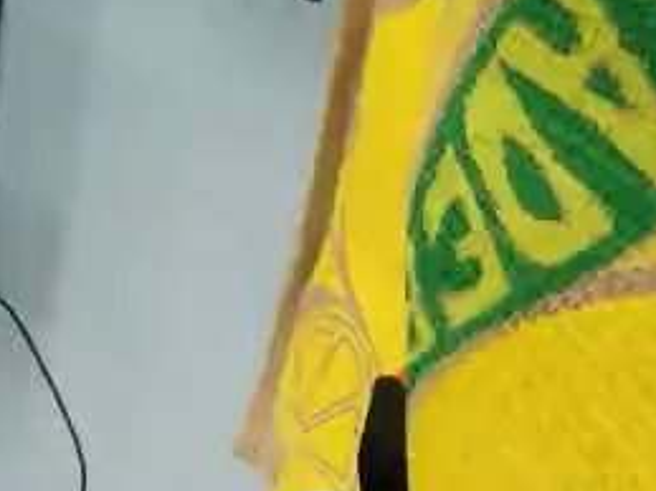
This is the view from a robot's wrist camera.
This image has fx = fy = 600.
Relative to the camera, the surface at (216, 388) sits at a depth of 5.4 feet.
The distance from the camera to the surface at (160, 79) comes out to 4.9 feet.
Taking depth into account, the surface at (13, 380) and the surface at (102, 130) are 2.8 feet apart.
The segment joining the surface at (160, 79) and the surface at (216, 388) has a length of 2.5 feet.
The depth of the surface at (13, 380) is 6.4 feet.
